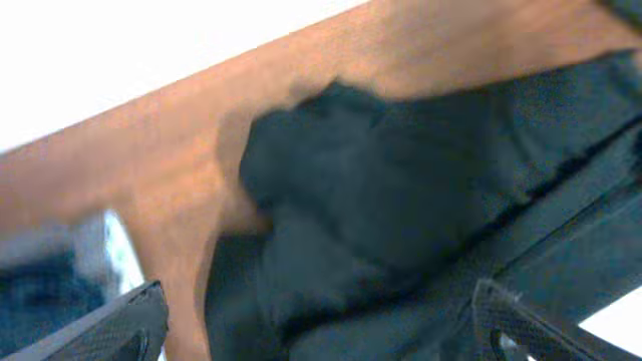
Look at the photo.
Checking: how far is the black fabric @ column 401, row 170 from my camera right now (centimetres)?
36.3 centimetres
distance from the black fabric @ column 401, row 170 to the surface at column 337, row 93 (centimetres)?
11.6 centimetres
If I'm looking through this camera, how far away is the surface at column 429, row 162 (centimetres)?
36.9 centimetres
What's the camera's distance to the surface at column 549, row 115 (centimetres)?
40.5 centimetres
From the camera, how far is the surface at column 337, row 93 (centimetres)?
38.0 centimetres
From where this photo was taken, how far away is the surface at column 383, row 91 (centimetres)?
38.9 centimetres
The surface at column 297, row 306 is how far from the camera (centimetres)?
31.4 centimetres
